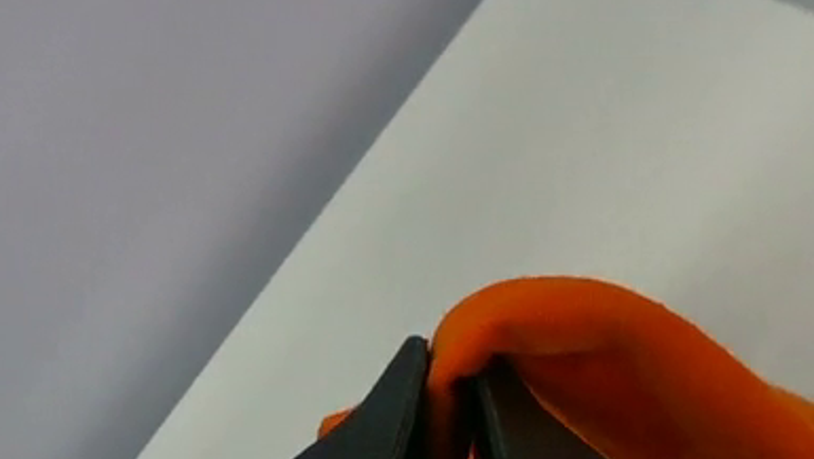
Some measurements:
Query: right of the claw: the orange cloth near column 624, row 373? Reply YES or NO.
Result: YES
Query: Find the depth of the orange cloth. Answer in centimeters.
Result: 16.0
